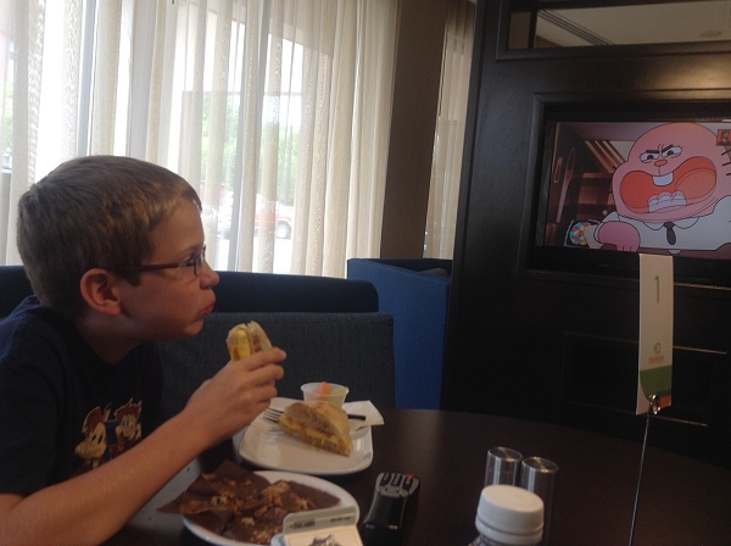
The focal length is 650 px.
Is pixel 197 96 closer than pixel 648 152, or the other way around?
pixel 648 152

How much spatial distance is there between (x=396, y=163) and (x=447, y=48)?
105cm

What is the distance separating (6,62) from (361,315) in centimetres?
156

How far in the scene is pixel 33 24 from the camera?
227 cm

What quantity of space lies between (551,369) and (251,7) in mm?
2251

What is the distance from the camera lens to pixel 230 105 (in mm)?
3195

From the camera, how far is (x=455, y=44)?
4.88m

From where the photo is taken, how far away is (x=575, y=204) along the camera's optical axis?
94.1 inches

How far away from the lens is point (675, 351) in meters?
2.22

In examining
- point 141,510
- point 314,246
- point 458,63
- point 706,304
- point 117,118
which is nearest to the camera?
point 141,510

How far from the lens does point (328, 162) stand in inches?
155

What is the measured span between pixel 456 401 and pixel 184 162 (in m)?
1.64

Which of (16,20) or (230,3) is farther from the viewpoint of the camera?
(230,3)

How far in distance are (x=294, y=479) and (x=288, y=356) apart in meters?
0.78

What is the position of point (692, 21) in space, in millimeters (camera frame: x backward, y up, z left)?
(-3762, 1463, -1902)

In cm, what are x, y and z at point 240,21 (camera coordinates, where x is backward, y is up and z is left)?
(-318, 124, 61)

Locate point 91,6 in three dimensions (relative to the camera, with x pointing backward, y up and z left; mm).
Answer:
(-2535, 1043, 1072)

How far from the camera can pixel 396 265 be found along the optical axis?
371 centimetres

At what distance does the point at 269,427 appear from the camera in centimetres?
111

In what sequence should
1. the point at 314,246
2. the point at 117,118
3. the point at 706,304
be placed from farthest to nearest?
the point at 314,246 > the point at 117,118 > the point at 706,304

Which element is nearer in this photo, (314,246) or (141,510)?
(141,510)

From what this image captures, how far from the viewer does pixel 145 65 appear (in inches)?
109

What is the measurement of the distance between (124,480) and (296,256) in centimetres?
295
